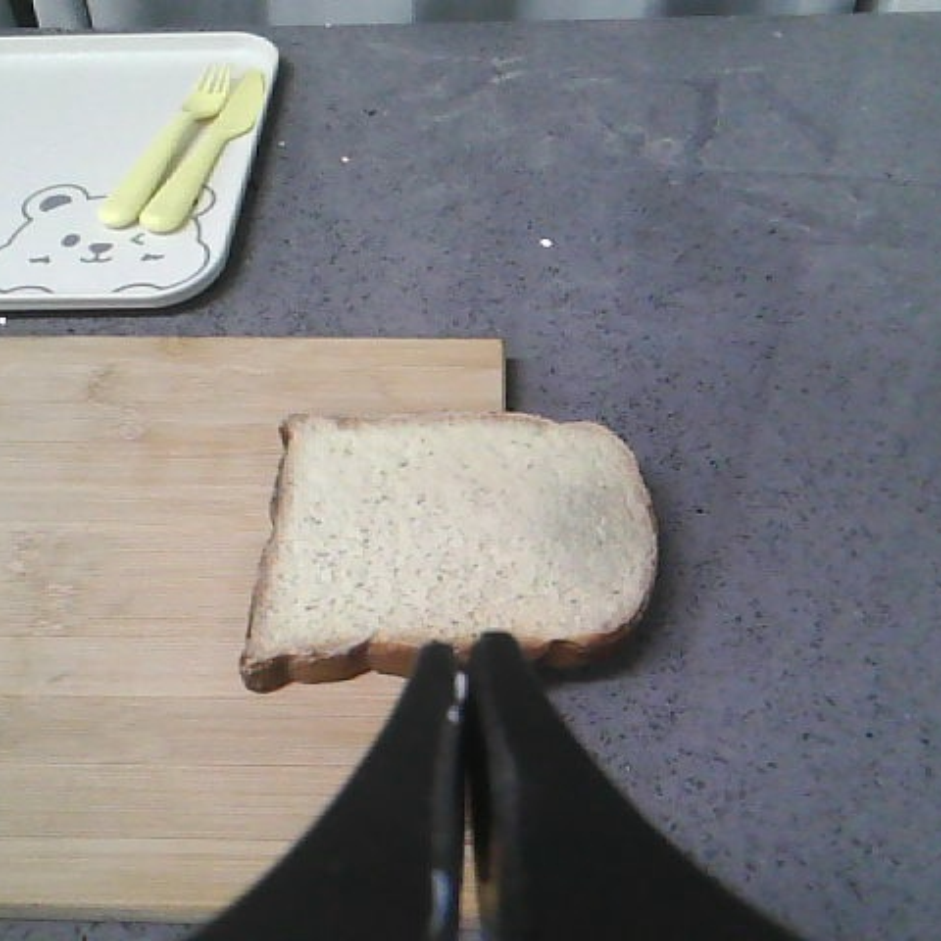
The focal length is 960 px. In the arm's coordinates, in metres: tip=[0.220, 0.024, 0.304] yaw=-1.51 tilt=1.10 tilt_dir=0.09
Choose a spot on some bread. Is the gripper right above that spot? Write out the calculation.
Bread: pixel (449, 542)
Where the gripper would land: below the picture
Gap right in the picture ≈ -0.018 m
Gap up in the picture ≈ 0.148 m
Picture right, in the arm's axes = (cos(yaw), sin(yaw)) = (cos(-1.51), sin(-1.51)) = (0.061, -0.998)
Picture up, in the arm's axes = (-sin(yaw), cos(yaw)) = (0.998, 0.061)
Move = gap right × picture right + gap up × picture up = -0.018 × (0.061, -0.998) + 0.148 × (0.998, 0.061) = (0.147, 0.027) m
Target = tip + move = (0.220, 0.024) + (0.147, 0.027) = (0.367, 0.051) m
Length of the move = √(0.147² + 0.027²) = 0.149 m
Lined up (within 0.02 m)? 0.149 ≥ 0.02, so no
